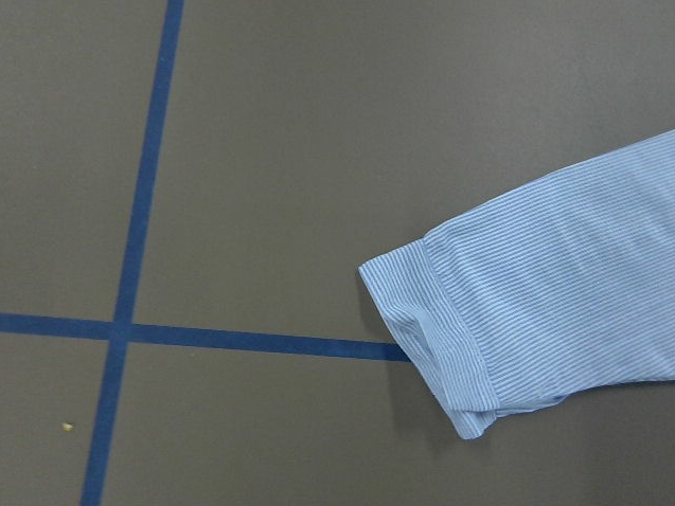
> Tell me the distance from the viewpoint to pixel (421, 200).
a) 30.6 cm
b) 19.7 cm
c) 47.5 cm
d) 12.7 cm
a
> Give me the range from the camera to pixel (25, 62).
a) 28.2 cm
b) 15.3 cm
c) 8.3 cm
a
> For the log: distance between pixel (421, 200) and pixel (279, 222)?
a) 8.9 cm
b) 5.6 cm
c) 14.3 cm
a
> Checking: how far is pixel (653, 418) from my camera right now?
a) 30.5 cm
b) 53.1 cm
a
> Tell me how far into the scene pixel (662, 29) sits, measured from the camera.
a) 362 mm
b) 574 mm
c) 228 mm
a
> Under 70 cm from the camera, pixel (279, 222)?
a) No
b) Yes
b
